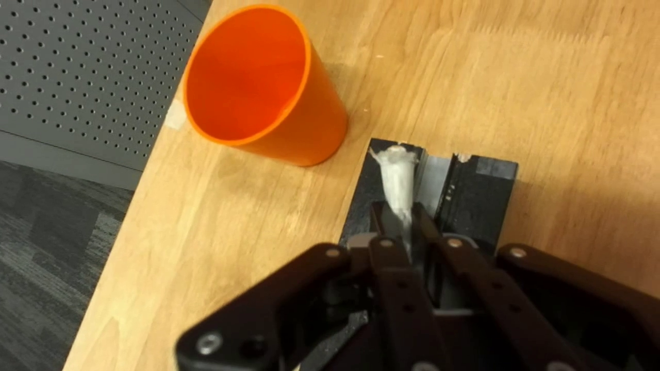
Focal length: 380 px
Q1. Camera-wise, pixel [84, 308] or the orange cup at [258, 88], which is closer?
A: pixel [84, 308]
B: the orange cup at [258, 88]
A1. B: the orange cup at [258, 88]

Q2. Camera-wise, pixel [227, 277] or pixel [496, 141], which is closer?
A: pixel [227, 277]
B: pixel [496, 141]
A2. B: pixel [496, 141]

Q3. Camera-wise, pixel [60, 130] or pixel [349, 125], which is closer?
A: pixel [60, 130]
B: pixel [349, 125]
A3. B: pixel [349, 125]

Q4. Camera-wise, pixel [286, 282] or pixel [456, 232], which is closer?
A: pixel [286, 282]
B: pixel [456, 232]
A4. A: pixel [286, 282]

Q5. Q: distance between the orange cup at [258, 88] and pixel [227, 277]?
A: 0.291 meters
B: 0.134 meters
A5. B: 0.134 meters

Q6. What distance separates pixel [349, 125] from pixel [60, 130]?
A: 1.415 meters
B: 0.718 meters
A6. B: 0.718 meters

